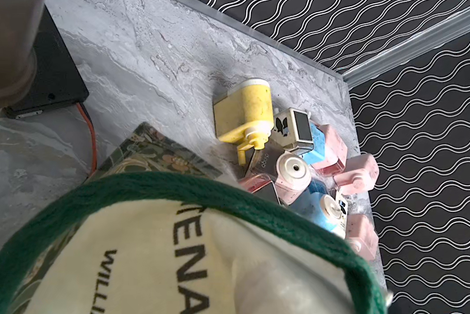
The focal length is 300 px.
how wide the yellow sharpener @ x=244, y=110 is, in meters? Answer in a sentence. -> A gripper closing on the yellow sharpener @ x=244, y=110 needs an opening of about 0.089 meters.
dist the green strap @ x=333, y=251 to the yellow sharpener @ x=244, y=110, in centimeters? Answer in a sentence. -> distance from the green strap @ x=333, y=251 to the yellow sharpener @ x=244, y=110 is roughly 34.1 centimeters
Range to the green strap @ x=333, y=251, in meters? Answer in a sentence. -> The estimated depth of the green strap @ x=333, y=251 from the camera is 0.086 meters.
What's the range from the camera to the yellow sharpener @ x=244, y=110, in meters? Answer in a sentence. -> Measured from the camera, the yellow sharpener @ x=244, y=110 is 0.400 meters away.
